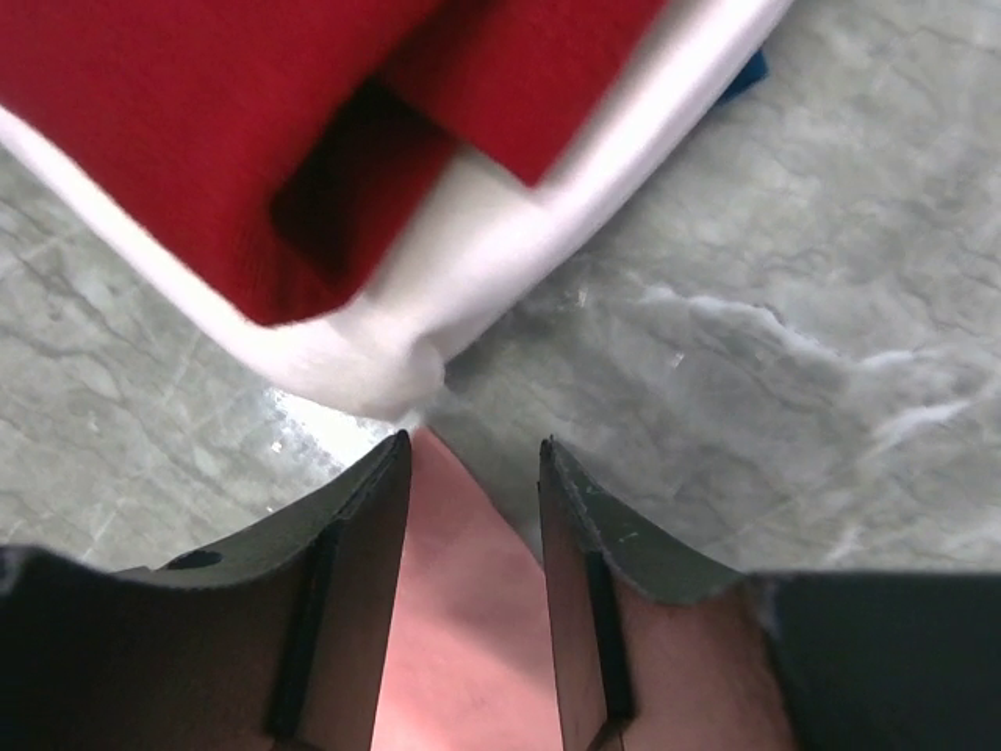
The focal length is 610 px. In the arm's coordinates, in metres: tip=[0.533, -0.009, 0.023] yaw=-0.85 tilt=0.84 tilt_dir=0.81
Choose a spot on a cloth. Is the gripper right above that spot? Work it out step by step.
Cloth: pixel (230, 124)
Spot straight below the gripper: (477, 448)
Gap right in the image ≈ -0.014 m
Gap up in the image ≈ 0.049 m
Image right, in the arm's axes = (cos(yaw), sin(yaw)) = (cos(-0.85), sin(-0.85)) = (0.660, -0.751)
Image up, in the arm's axes = (-sin(yaw), cos(yaw)) = (0.751, 0.660)
Move = gap right × image right + gap up × image up = -0.014 × (0.660, -0.751) + 0.049 × (0.751, 0.660) = (0.028, 0.043) m
Goal = tip + move = (0.533, -0.009) + (0.028, 0.043) = (0.561, 0.034) m
Length of the move = √(0.028² + 0.043²) = 0.051 m
Lined up (within 0.02 m)? 0.051 ≥ 0.02, so no
